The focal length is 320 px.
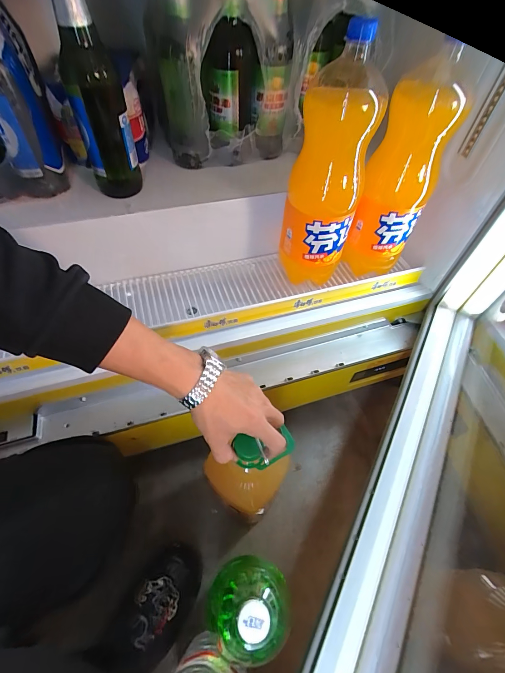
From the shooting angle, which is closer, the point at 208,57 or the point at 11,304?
the point at 11,304

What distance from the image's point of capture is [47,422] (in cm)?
49.2

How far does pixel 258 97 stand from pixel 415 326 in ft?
1.64

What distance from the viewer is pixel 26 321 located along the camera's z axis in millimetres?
283

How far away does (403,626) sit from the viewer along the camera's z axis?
0.32 meters

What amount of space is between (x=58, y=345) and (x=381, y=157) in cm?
49.0

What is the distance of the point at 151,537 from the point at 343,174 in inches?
26.63

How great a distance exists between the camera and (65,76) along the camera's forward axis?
0.39m

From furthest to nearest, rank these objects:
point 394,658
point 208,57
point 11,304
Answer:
point 208,57 > point 394,658 > point 11,304

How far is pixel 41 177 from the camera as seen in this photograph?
45.2 centimetres

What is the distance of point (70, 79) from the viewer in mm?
388

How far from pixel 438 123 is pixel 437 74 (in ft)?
0.17

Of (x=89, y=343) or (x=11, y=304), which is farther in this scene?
(x=89, y=343)

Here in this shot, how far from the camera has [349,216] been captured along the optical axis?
1.531 ft

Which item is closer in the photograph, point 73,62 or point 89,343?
point 89,343

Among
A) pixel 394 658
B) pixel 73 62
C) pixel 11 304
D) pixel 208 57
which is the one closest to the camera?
pixel 11 304

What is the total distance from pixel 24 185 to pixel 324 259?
0.45 meters

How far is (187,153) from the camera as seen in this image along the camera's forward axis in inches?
20.99

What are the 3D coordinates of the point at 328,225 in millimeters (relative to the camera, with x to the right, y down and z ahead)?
(109, -159, 457)

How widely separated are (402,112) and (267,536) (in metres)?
0.71

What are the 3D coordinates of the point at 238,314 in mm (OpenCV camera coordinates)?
(-22, -35, 507)

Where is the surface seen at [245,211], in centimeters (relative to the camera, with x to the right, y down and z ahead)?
(-1.3, -21.2, 54.1)

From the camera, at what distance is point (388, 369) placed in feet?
2.21
